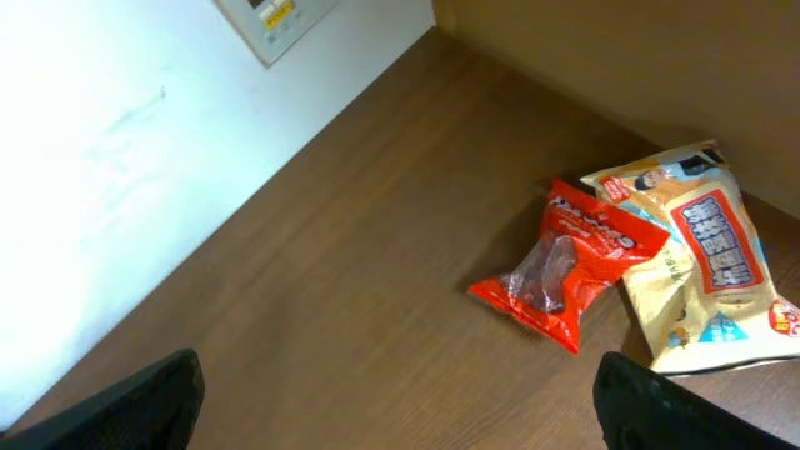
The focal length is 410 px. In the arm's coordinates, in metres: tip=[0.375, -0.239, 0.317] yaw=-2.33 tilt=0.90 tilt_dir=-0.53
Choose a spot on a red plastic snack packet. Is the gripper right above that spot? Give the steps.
Red plastic snack packet: at (618, 241)
Going straight down, the gripper lands at: (491, 404)
Offset right in the picture ~ 0.124 m
Offset up in the picture ~ 0.130 m
Picture right, in the arm's axes = (cos(yaw), sin(yaw)) = (cos(-2.33), sin(-2.33)) = (-0.688, -0.725)
Picture up, in the arm's axes = (-sin(yaw), cos(yaw)) = (0.725, -0.688)
Move = offset right * picture right + offset up * picture up = 0.124 * (-0.688, -0.725) + 0.130 * (0.725, -0.688) = (0.009, -0.179) m
Target = tip + move = (0.375, -0.239) + (0.009, -0.179) = (0.384, -0.418) m
Distance to move = sqrt(0.009**2 + (-0.179)**2) = 0.179 m
Lined up (within 0.02 m)? 0.179 >= 0.02, so no
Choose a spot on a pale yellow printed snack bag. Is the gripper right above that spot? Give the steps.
Pale yellow printed snack bag: at (720, 324)
Going straight down, the gripper lands at: (491, 404)
Offset right in the picture ~ 0.185 m
Offset up in the picture ~ 0.057 m
Picture right, in the arm's axes = (cos(yaw), sin(yaw)) = (cos(-2.33), sin(-2.33)) = (-0.688, -0.725)
Picture up, in the arm's axes = (-sin(yaw), cos(yaw)) = (0.725, -0.688)
Move = offset right * picture right + offset up * picture up = 0.185 * (-0.688, -0.725) + 0.057 * (0.725, -0.688) = (-0.086, -0.173) m
Target = tip + move = (0.375, -0.239) + (-0.086, -0.173) = (0.289, -0.412) m
Distance to move = sqrt((-0.086)**2 + (-0.173)**2) = 0.193 m
Lined up (within 0.02 m)? 0.193 >= 0.02, so no
